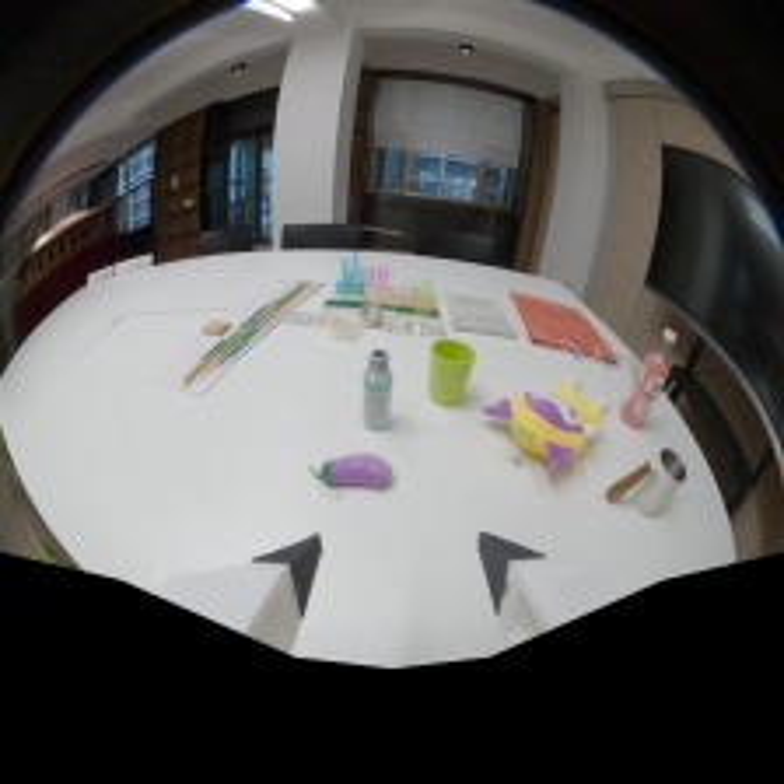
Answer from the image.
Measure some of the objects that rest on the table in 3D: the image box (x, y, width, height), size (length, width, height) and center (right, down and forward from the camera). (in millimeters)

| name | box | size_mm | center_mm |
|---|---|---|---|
| purple eggplant toy | [308, 455, 84, 35] | [95, 27, 33] | [-49, 101, 362] |

